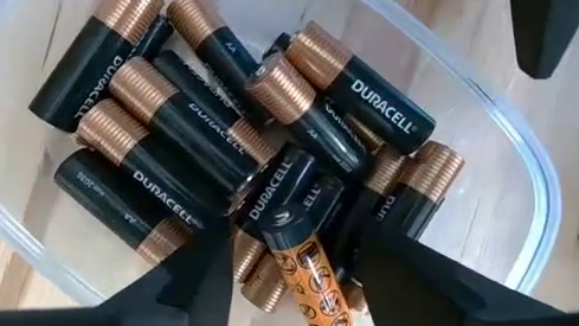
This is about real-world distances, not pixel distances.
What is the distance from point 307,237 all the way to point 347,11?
0.282 feet

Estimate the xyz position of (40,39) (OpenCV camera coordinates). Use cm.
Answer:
(-8.8, -4.4, 13.1)

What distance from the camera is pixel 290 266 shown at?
0.344ft

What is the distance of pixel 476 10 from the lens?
0.148 metres

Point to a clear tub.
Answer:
(21, 197)

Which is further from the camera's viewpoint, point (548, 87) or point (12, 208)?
point (548, 87)

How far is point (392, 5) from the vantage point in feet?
0.472

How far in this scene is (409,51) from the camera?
145 millimetres

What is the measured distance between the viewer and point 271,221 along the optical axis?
0.340 feet

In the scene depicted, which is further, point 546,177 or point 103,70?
point 546,177

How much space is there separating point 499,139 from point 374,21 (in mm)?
65

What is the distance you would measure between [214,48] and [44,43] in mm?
68

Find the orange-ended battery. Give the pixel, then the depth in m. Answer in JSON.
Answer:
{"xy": [291, 221], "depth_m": 0.102}

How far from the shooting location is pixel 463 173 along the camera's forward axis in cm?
14.9

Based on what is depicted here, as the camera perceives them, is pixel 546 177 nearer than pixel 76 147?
No

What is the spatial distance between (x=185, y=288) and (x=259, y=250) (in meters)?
0.051

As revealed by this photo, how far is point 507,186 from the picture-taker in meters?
0.152

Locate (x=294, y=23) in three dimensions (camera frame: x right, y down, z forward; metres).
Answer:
(0.001, -0.050, 0.140)

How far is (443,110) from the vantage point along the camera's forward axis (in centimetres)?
14.8
